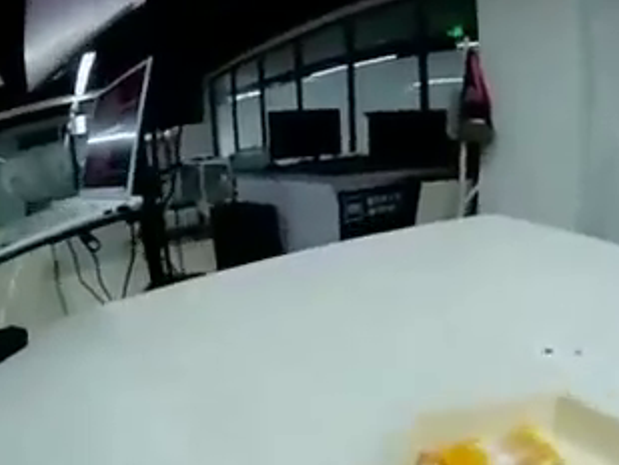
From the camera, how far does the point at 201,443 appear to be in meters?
0.27

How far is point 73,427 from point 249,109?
5.30m

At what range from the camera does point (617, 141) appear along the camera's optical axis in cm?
187.7

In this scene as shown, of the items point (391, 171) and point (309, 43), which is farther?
point (309, 43)

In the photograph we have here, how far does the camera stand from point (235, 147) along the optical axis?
539.4cm

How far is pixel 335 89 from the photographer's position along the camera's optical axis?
417.9 centimetres

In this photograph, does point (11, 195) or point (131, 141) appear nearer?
point (131, 141)

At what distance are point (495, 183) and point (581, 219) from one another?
0.57 meters

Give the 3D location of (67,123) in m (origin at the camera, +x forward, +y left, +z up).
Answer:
(4.951, 3.270, 1.652)

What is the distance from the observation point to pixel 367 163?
2784 mm

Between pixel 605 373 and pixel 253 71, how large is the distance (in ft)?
17.63

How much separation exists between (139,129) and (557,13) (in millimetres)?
2381

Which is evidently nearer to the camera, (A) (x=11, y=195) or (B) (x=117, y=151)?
(B) (x=117, y=151)

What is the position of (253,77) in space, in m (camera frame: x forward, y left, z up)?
(5.128, 0.724, 2.020)

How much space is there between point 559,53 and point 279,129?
5.837 feet

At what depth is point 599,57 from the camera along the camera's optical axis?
6.096 ft

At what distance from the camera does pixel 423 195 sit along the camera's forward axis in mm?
2379

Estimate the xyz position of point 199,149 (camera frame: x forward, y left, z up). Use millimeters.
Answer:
(5327, 1429, 1126)

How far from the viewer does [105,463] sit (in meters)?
0.25

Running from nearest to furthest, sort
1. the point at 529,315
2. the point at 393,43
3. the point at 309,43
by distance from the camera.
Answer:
the point at 529,315, the point at 393,43, the point at 309,43

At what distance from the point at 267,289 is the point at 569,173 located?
216.2 centimetres

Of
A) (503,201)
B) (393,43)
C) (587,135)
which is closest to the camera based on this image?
(587,135)

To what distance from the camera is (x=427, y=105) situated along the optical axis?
3.40m
